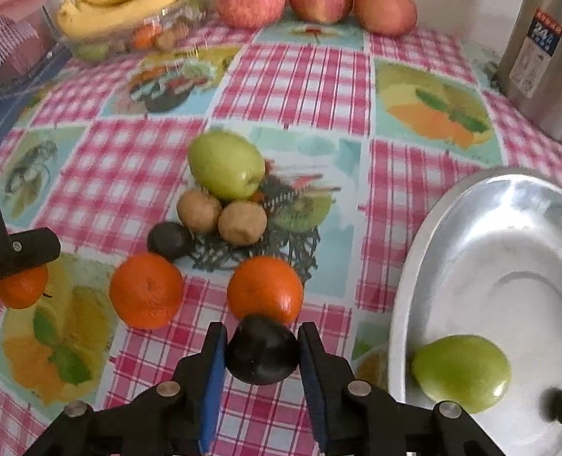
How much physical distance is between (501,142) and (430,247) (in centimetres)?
16.2

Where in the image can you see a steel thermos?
[560,40]

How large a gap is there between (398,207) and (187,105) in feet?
0.609

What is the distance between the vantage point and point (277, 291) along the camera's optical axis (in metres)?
0.133

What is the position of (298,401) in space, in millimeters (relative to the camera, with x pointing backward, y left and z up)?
(-135, -10, -86)

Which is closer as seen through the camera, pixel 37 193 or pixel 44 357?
pixel 44 357

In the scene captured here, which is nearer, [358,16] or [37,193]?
[37,193]

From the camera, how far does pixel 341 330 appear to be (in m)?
0.152

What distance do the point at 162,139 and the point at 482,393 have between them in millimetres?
264

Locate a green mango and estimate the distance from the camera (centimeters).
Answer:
(226, 166), 16.5 centimeters

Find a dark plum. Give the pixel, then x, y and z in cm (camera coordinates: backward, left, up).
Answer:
(261, 349), at (-10.4, 0.7, -4.4)

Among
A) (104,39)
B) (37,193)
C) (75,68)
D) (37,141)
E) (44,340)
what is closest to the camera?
(44,340)

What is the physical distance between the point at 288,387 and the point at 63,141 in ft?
0.950

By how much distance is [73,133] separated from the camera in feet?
0.784

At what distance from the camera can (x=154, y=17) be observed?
0.814 feet

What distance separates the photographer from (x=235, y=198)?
6.82 inches

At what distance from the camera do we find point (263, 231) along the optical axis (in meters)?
0.169

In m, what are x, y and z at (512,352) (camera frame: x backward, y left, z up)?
(-0.137, -0.145, -0.072)

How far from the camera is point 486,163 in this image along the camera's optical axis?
0.651 ft

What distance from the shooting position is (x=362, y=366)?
14.3cm
